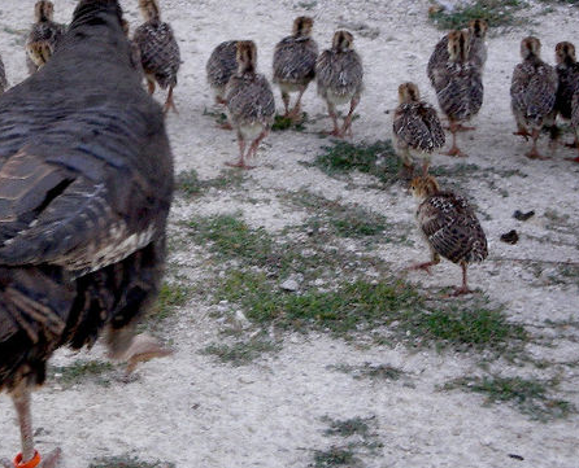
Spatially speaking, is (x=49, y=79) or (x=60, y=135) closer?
(x=60, y=135)

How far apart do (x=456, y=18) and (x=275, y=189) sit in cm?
337

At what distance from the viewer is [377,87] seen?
8.81 meters

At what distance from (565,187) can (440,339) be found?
7.24ft

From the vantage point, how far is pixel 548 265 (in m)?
6.41

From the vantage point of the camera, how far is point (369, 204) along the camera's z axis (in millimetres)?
7130

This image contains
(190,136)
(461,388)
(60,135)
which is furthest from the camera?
(190,136)

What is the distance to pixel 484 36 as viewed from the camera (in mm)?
8762

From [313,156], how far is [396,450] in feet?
10.9

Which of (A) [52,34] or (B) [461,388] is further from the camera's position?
(A) [52,34]

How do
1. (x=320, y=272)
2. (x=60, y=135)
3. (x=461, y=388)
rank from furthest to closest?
(x=320, y=272)
(x=461, y=388)
(x=60, y=135)

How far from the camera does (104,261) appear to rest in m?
4.17

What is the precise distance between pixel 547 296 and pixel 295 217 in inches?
67.3

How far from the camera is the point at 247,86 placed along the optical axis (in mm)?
7578

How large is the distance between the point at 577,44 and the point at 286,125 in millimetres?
2973

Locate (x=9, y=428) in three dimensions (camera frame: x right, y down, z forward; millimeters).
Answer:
(-1328, 924, 5005)

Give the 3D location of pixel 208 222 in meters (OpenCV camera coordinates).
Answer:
(-0.52, -0.08, 6.80)

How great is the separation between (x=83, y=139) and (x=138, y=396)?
4.65ft

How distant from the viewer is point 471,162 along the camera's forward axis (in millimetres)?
7763

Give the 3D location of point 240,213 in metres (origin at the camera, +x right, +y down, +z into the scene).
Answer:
(-0.32, -0.14, 6.89)

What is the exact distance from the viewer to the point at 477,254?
6028 mm

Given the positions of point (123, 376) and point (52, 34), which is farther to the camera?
point (52, 34)

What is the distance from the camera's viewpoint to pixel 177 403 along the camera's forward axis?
5170 millimetres
